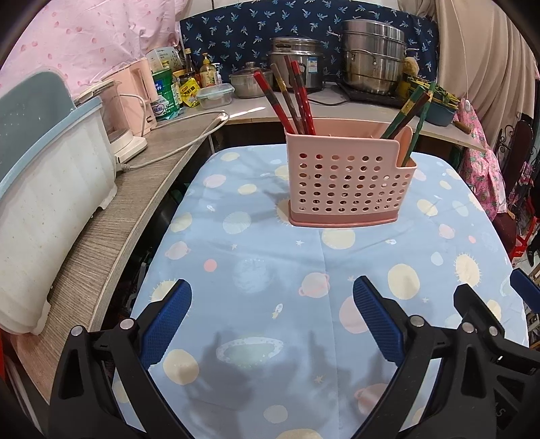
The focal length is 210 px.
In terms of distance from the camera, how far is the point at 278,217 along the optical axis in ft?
1.083

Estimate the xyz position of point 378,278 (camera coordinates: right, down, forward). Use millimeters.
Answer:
(142, 78, 238)

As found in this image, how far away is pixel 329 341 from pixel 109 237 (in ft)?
1.079

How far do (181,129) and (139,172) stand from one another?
0.685ft

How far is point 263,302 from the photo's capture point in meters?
0.237

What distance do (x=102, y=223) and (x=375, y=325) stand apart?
1.264ft

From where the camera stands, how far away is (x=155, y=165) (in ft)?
1.211

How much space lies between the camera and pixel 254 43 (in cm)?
81.4

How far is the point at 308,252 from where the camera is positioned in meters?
0.280

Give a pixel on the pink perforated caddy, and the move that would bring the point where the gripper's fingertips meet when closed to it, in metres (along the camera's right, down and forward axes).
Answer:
(348, 189), offset (0.102, -0.073, 0.126)

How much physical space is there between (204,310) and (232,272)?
0.065 meters

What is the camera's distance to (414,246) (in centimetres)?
26.1

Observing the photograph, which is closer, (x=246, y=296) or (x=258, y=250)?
(x=246, y=296)

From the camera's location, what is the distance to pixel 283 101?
69.3cm

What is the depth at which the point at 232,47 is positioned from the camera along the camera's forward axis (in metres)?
0.836

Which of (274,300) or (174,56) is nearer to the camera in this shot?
(274,300)

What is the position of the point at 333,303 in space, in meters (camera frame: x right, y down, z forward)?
(0.075, 0.101, 0.225)

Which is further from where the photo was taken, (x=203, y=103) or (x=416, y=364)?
(x=203, y=103)
